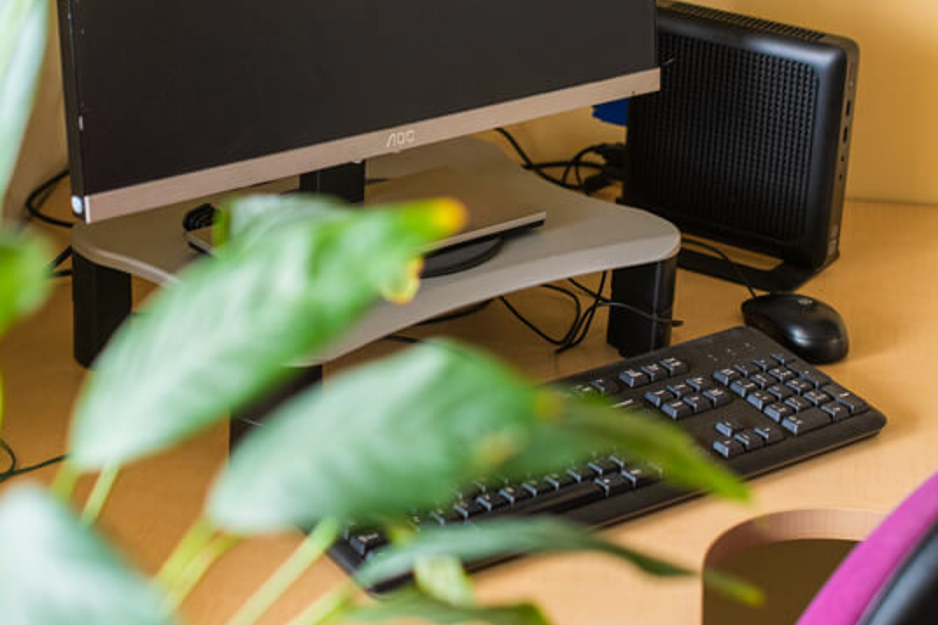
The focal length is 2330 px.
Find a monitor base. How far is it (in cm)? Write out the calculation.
Pixel: (440, 296)
Edge pixels: (77, 265), (676, 249)
Apparent size = sqrt((676 - 77)^2 + (265 - 249)^2) = 599 px
Actual size ≈ 44.9 cm
Depth = focal length * actual size / apparent size = 2330 * 44.9 / 599 = 174.7 cm
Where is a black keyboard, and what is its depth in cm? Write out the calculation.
Pixel: (704, 401)
Edge pixels: (336, 548), (835, 380)
Apparent size = sqrt((835 - 336)^2 + (548 - 380)^2) = 527 px
Actual size ≈ 37.5 cm
Depth = focal length * actual size / apparent size = 2330 * 37.5 / 527 = 165.8 cm
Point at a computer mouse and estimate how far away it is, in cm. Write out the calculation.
Pixel: (800, 324)
Edge pixels: (744, 301), (847, 347)
Apparent size = sqrt((847 - 744)^2 + (347 - 301)^2) = 113 px
Actual size ≈ 8.7 cm
Depth = focal length * actual size / apparent size = 2330 * 8.7 / 113 = 179.4 cm
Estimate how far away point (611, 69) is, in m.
1.85
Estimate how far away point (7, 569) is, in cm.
91.8
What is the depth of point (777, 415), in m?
1.66
